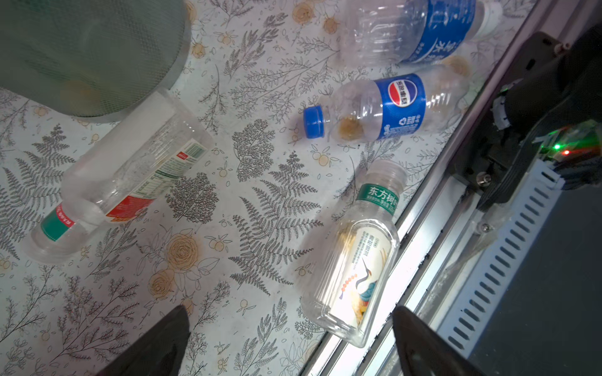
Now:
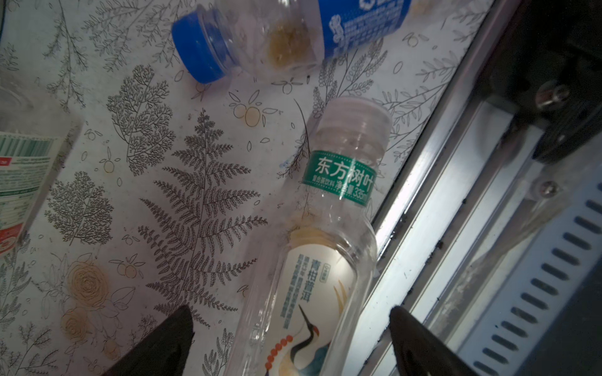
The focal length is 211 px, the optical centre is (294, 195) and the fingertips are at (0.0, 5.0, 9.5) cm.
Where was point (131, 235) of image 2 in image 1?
[226, 220]
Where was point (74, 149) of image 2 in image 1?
[202, 158]
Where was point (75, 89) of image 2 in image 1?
[213, 123]
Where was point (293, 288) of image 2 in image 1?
[359, 248]
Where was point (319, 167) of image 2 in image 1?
[371, 192]
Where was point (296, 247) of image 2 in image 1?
[361, 227]
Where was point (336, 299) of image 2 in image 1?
[381, 257]
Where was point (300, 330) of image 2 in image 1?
[362, 271]
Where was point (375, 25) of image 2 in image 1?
[403, 131]
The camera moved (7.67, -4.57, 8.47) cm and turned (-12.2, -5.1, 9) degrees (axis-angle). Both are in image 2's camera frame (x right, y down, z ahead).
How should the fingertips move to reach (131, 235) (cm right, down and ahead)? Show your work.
Same point in image 1: (226, 220)
Lens distortion: small
Without the rotation = (226, 220) rotated by (12.2, 5.1, -9) degrees = (248, 184)
Shift in x = 248 - 131 = 117 px
Pixels from centre = 248 - 294 = -46 px
Depth = (focal length · move right - pixels from centre · move ahead) / shift = (211 · 7.67 - (-46) · 8.47) / 117 = (1618.37 - (-389.62)) / 117 = 2007.99 / 117 = 17.2 cm
Right of the camera ≈ -13.3 cm
Down from the camera ≈ 3.0 cm
From the fingertips = (right, down, depth) - fingertips = (-13.3, 3.0, 17.2) - (0.0, 5.0, 9.5) = (-13.3, -2.0, 7.7) cm
Between the fingers? no
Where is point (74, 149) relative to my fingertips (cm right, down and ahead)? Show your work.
Same point in image 1: (202, 158)
Lens distortion: small
Without the rotation = (202, 158) rotated by (12.2, 5.1, -9) degrees = (211, 126)
Shift in x = 211 - 74 = 137 px
Pixels from centre = 211 - 294 = -83 px
Depth = (focal length · move right - pixels from centre · move ahead) / shift = (211 · 7.67 - (-83) · 8.47) / 137 = (1618.37 - (-703.01)) / 137 = 2321.38 / 137 = 16.9 cm
Right of the camera ≈ -17.6 cm
Down from the camera ≈ -3.5 cm
From the fingertips = (right, down, depth) - fingertips = (-17.6, -3.5, 16.9) - (0.0, 5.0, 9.5) = (-17.6, -8.5, 7.4) cm
Between the fingers? no
